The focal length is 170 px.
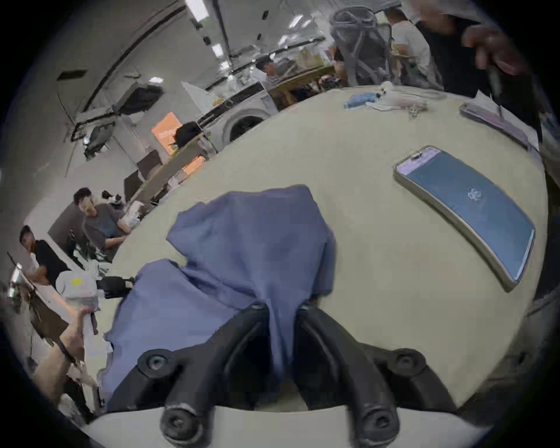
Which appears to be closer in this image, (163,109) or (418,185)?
(418,185)

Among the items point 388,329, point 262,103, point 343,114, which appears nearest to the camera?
point 388,329

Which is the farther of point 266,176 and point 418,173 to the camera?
point 266,176

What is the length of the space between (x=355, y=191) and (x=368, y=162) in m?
0.05

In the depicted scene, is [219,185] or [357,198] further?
[219,185]

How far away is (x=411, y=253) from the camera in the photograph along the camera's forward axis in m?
0.09

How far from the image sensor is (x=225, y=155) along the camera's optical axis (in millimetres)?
680

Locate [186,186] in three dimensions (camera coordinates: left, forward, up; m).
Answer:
(0.435, 0.684, 0.176)

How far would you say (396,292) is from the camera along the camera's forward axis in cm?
8.0

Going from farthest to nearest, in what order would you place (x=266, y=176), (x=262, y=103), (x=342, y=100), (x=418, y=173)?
(x=262, y=103) → (x=342, y=100) → (x=266, y=176) → (x=418, y=173)

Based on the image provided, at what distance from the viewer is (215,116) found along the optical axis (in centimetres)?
103.5

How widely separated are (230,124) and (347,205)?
1.30m

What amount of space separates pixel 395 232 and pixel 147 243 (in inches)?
24.92

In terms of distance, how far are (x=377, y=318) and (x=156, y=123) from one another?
7172 mm

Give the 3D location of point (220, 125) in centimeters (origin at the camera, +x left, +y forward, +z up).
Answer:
(46.2, 108.8, 76.2)

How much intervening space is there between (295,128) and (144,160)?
157.5 centimetres

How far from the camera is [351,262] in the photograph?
110 millimetres

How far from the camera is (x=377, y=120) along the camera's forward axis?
0.23 metres

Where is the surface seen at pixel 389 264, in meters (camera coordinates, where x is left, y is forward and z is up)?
(-0.074, 0.094, -0.027)

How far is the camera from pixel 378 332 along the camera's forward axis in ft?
0.24

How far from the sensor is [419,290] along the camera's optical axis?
0.07 metres

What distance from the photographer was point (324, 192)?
6.71 inches

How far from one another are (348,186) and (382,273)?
97 mm
